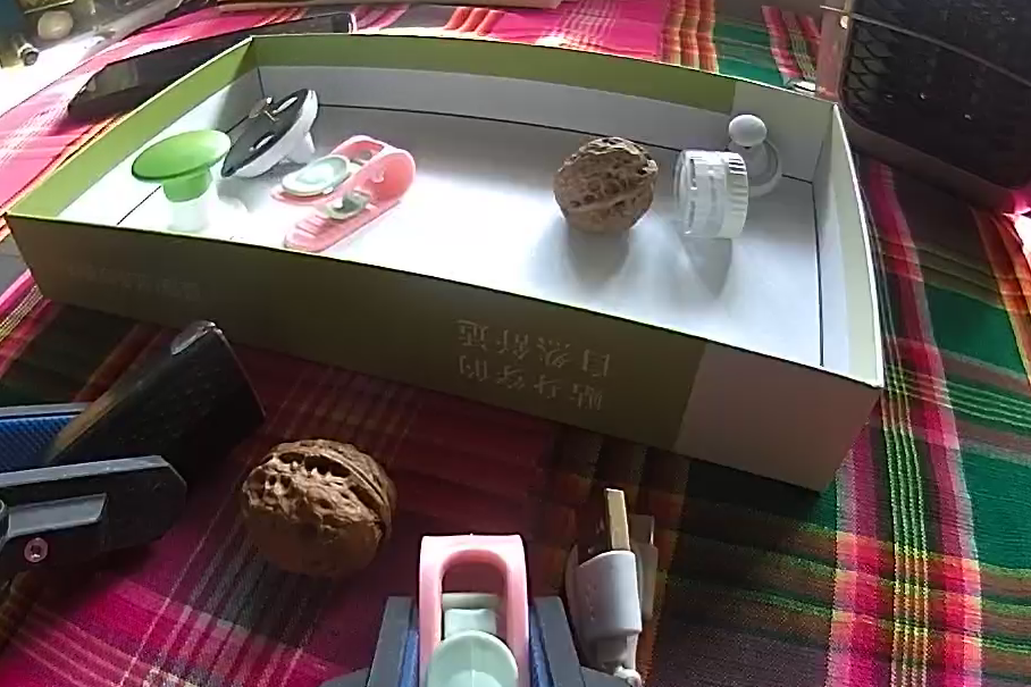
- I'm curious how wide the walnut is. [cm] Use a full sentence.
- Width-wise, the walnut comes in at 3 cm.
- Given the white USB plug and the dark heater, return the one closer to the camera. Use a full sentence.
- Between the dark heater and the white USB plug, the nearer to the camera turns out to be the white USB plug.
